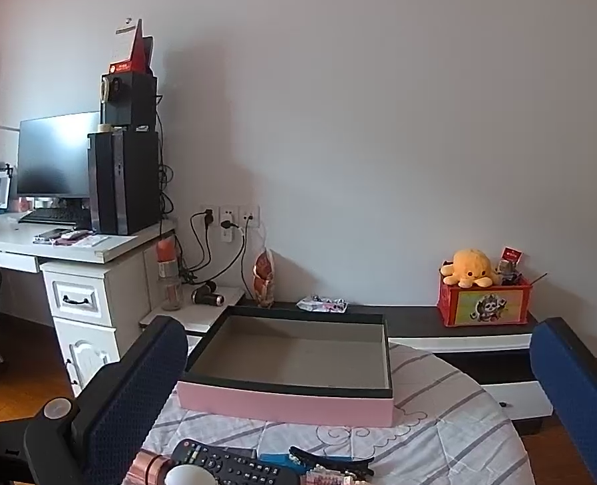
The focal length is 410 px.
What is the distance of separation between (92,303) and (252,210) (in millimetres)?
739

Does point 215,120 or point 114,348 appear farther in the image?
point 215,120

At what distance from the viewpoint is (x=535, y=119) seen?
1399 millimetres

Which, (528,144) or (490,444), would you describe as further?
(528,144)

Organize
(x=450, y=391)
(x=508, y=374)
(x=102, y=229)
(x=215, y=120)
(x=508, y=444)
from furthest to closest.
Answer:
(x=215, y=120), (x=102, y=229), (x=508, y=374), (x=450, y=391), (x=508, y=444)

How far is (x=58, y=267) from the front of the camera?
123.4 centimetres

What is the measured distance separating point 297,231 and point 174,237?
533 mm

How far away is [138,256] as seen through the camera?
4.637ft

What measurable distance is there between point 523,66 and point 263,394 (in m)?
1.559

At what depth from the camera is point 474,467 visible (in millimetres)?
383

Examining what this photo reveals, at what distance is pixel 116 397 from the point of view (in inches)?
3.22

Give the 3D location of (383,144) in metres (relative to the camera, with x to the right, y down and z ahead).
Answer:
(0.321, -0.378, 1.522)

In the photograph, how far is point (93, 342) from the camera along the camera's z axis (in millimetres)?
1286

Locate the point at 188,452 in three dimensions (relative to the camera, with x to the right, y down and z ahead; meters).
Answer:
(-0.130, 0.236, 0.408)

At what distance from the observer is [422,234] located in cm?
157.6

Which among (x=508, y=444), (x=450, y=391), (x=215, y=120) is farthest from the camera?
(x=215, y=120)

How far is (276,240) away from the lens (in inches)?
65.92

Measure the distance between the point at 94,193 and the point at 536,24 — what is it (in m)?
1.866

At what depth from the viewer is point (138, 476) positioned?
1.168 ft

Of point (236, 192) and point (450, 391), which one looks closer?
point (450, 391)

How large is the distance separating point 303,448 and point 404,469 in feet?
0.399

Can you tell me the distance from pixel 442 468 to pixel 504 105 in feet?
4.750

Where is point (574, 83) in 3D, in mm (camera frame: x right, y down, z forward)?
(1135, -652, 1332)
